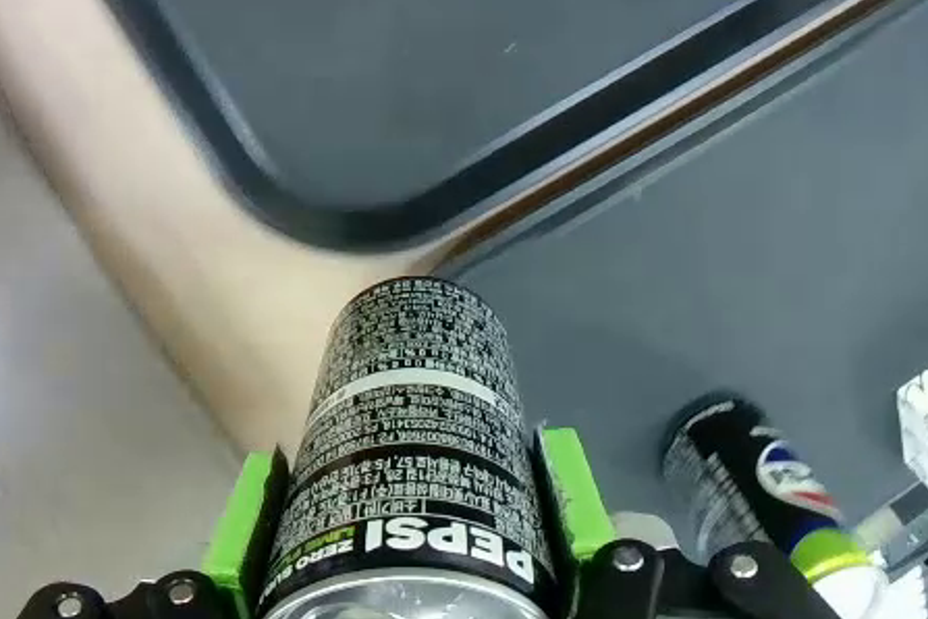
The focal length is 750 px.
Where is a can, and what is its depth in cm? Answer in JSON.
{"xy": [410, 601], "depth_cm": 10.2}
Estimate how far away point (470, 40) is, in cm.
24.6
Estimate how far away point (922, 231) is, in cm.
27.0
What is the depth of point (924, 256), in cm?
27.4
